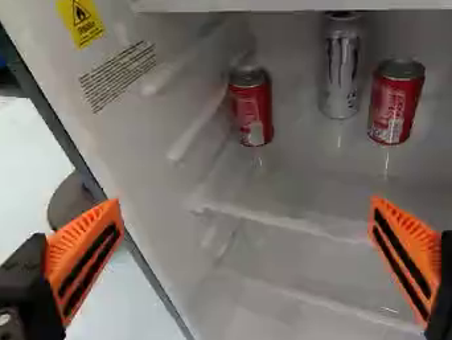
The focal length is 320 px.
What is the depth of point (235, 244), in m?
0.553
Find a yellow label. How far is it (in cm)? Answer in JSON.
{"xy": [78, 11], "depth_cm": 21.8}
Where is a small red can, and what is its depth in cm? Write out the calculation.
Position in the image: (398, 78)
Opposite edges: (385, 143), (402, 60)
Apparent span = sqrt((402 - 385)**2 + (143 - 60)**2) = 85 px
Real span ~ 10.8 cm
Distance = focal length * real span / apparent span = 320 * 10.8 / 85 = 40.7 cm
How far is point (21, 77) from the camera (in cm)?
21.1
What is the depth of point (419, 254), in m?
0.130
